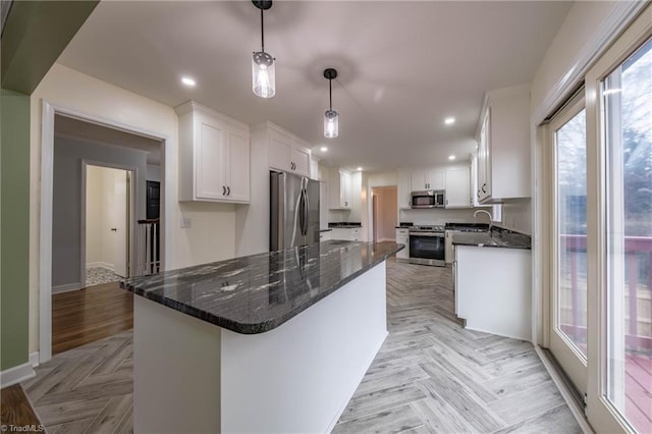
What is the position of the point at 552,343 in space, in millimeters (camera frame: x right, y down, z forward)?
(1818, 1017, 1933)

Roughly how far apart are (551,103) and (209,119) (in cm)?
318

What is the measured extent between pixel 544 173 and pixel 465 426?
6.54 feet

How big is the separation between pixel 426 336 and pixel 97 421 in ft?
7.90

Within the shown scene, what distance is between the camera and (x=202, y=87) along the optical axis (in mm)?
2291

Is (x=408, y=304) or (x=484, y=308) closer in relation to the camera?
(x=484, y=308)

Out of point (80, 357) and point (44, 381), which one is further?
point (80, 357)

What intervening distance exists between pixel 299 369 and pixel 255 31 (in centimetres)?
198

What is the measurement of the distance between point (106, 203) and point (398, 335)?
21.0 ft

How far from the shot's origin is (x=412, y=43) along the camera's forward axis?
1689mm

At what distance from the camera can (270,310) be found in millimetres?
737

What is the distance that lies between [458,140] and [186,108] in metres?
3.88

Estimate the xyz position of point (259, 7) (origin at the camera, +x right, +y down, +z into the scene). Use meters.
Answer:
(-0.38, -1.20, 1.38)

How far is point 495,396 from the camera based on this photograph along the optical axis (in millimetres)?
1509

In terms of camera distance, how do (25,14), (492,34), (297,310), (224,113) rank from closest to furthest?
(297,310)
(25,14)
(492,34)
(224,113)

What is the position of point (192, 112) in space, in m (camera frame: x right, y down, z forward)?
(-1.47, -1.15, 2.64)

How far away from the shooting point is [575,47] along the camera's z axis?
140cm

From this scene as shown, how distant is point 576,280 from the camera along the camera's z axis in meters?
1.69

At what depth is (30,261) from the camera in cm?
184

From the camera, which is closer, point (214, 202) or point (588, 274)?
point (588, 274)

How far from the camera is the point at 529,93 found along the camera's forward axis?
225 cm

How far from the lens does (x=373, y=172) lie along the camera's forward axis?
687 cm

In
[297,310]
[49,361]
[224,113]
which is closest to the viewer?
[297,310]
